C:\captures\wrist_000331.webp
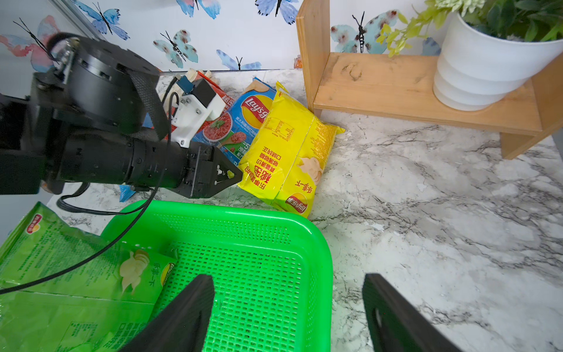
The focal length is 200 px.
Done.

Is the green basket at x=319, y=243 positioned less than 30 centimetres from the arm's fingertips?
Yes.
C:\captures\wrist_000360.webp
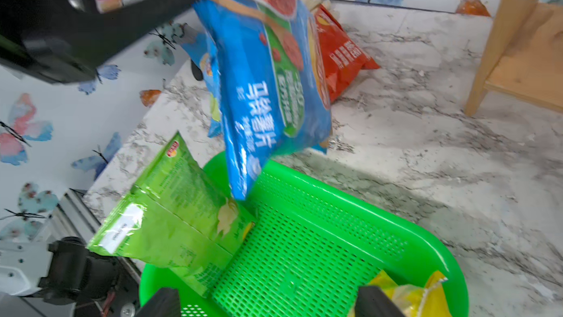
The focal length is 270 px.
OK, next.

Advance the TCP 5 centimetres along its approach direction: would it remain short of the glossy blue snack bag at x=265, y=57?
Yes.
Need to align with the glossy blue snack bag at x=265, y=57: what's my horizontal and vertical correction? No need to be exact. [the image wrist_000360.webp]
Translate 0 centimetres to the right and 6 centimetres up.
